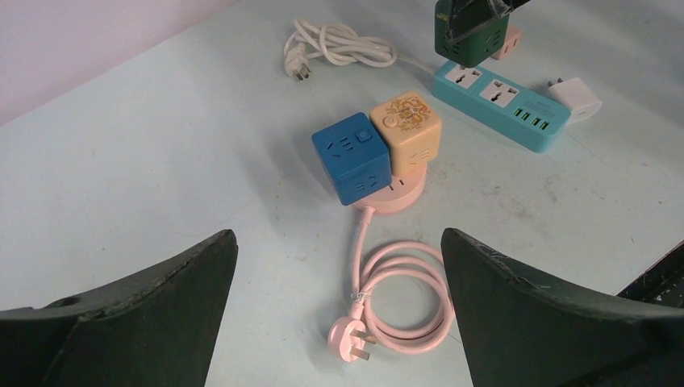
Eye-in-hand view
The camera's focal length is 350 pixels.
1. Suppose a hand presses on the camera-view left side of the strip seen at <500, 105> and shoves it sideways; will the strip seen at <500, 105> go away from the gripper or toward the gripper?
away from the gripper
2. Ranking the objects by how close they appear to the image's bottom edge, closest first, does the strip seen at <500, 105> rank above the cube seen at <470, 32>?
yes
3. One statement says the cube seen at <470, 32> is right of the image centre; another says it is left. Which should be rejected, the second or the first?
the second
